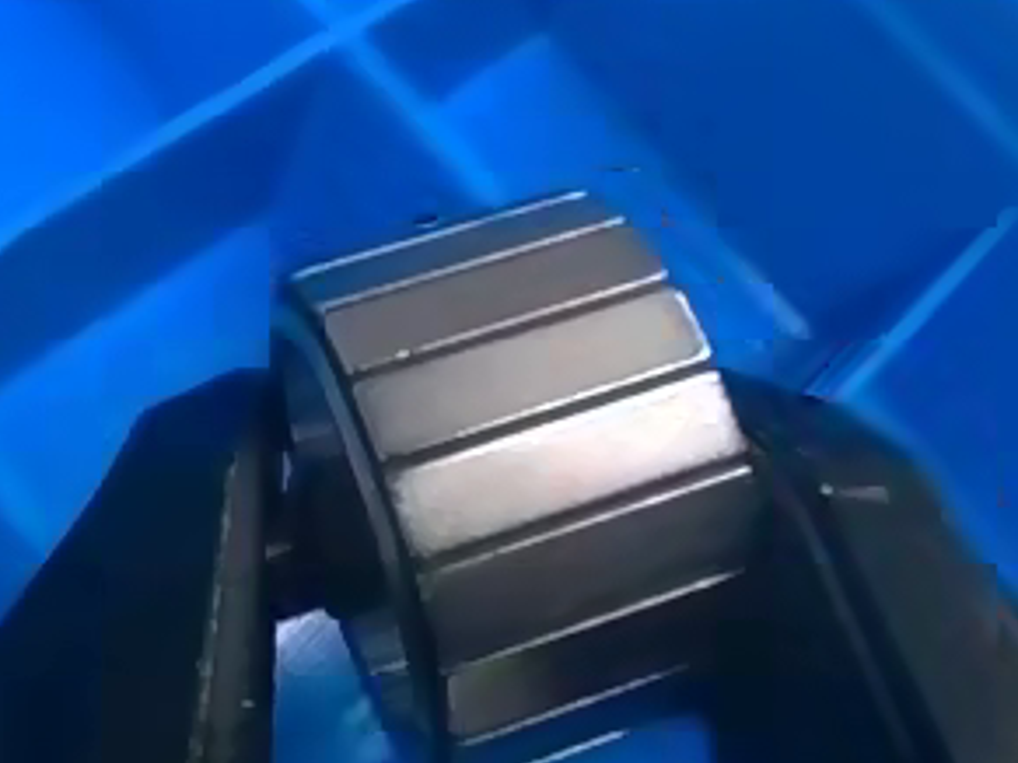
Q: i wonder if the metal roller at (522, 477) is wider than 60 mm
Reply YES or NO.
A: NO
